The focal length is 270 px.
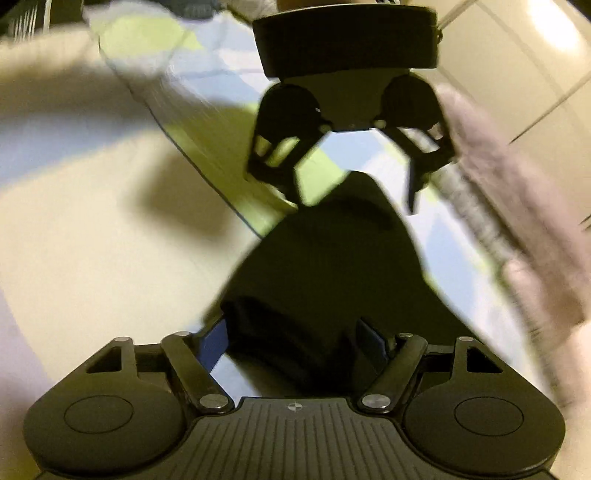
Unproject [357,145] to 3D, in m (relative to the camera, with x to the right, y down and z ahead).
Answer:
(0.108, -0.169, 0.379)

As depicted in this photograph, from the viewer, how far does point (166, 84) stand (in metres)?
0.237

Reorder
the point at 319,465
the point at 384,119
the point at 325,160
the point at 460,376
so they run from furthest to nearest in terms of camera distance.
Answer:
the point at 325,160 > the point at 384,119 > the point at 460,376 > the point at 319,465

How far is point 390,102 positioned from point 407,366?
0.495 feet

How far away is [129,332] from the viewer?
0.128 m

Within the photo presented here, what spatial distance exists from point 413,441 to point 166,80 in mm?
352

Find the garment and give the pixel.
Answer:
[325, 277]

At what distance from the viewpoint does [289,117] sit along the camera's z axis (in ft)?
0.536

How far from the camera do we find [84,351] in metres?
0.105

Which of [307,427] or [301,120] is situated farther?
[301,120]

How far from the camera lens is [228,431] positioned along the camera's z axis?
0.047 m

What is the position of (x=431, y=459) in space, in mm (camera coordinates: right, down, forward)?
(28, 39, 35)

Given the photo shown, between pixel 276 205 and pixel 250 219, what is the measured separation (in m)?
0.034

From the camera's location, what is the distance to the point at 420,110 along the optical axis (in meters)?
0.140

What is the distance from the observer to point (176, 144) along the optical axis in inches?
8.14

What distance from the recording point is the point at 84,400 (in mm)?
46

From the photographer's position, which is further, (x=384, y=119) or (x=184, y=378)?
(x=384, y=119)

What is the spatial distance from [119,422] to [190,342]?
0.046 metres
